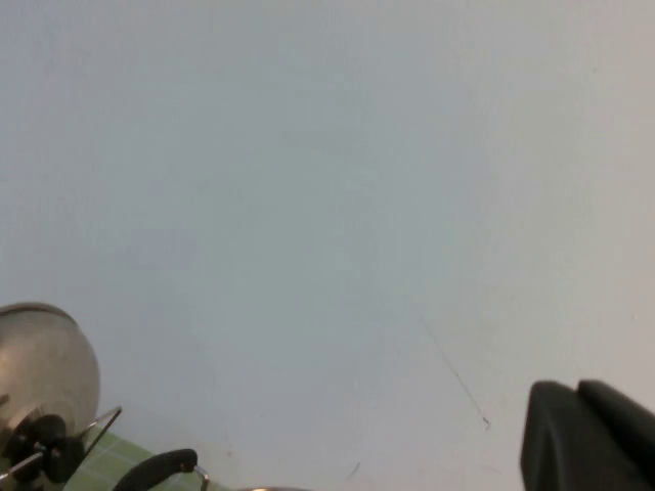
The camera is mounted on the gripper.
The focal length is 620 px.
Work out how far the spot at pixel (62, 192) is from the camera's viewpoint.
(A) 621 mm
(B) 1191 mm
-> (A)
need distance the spot at pixel (173, 84) to the spot at pixel (614, 89)
(A) 368 mm
(B) 978 mm
(C) 600 mm
-> (A)
Estimate depth: the spot at pixel (447, 316).
(A) 375 mm
(B) 535 mm
-> (B)
closest to cam between the spot at pixel (173, 84) and the spot at pixel (614, 89)?
(A) the spot at pixel (614, 89)
(B) the spot at pixel (173, 84)
-> (A)
Give me the depth of the spot at pixel (440, 403).
(A) 256 mm
(B) 554 mm
(C) 55 mm
(D) 118 mm
-> (B)
How far off is the spot at pixel (510, 344) from whoever took this picture?
(A) 524 mm
(B) 1048 mm
-> (A)
The spot at pixel (423, 165) — depth?
(A) 516 mm
(B) 885 mm
-> (A)
Please determine how far apart the spot at pixel (510, 344) and the spot at pixel (440, 403) are.
(A) 83 mm
(B) 128 mm
-> (A)
